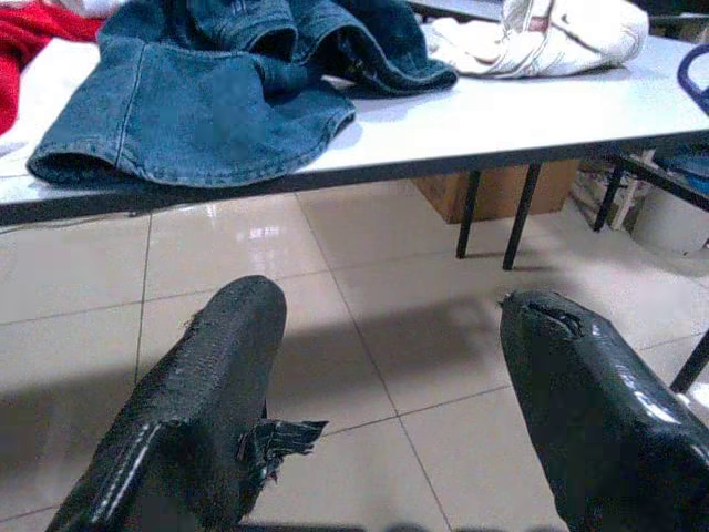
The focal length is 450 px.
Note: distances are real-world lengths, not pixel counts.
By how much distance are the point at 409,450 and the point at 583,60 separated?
2.500 feet

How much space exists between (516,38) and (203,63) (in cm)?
42.2

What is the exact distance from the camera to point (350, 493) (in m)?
0.854

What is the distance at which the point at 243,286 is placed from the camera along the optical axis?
0.092m

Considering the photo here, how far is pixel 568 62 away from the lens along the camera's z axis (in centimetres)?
58.0

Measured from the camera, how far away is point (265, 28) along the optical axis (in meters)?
0.363

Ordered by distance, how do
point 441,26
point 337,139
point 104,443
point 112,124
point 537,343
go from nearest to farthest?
point 104,443 → point 537,343 → point 112,124 → point 337,139 → point 441,26

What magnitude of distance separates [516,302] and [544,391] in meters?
0.019

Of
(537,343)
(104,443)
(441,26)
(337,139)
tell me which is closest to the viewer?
(104,443)

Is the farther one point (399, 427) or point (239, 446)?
point (399, 427)

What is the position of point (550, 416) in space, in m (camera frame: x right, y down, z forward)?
(0.034, 0.026, 0.079)

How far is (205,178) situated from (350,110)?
0.151 m

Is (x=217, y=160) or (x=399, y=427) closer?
(x=217, y=160)

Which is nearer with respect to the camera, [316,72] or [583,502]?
[583,502]

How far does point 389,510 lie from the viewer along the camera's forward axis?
83.4 cm

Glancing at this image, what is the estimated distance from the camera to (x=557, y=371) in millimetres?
77

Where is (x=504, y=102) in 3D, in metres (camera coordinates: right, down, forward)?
(0.160, -0.178, 0.485)

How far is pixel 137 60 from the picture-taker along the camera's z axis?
1.024ft

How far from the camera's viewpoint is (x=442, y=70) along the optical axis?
495 millimetres

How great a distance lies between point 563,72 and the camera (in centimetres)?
58.7

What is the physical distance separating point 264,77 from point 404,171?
0.140m

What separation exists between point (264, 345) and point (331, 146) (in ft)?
0.982

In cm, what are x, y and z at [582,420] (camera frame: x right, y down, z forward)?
(3.5, 2.4, 6.9)
